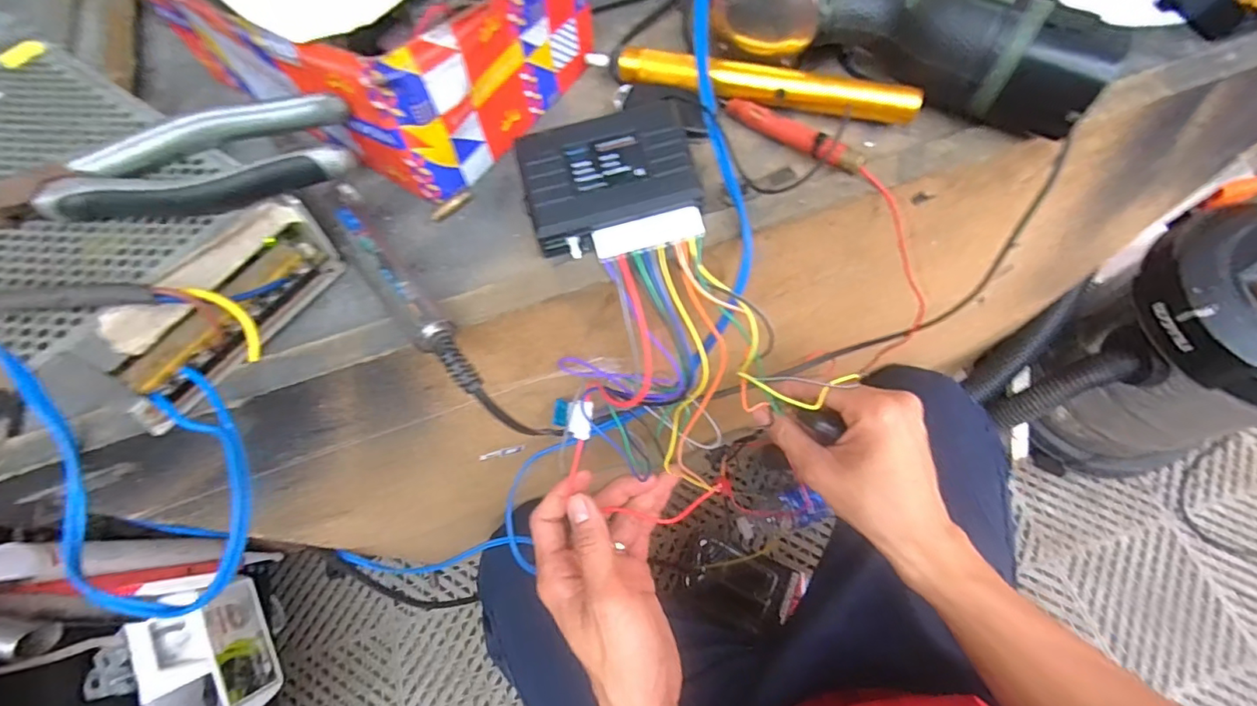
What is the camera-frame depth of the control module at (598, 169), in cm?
26.8
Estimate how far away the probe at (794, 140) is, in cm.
28.9
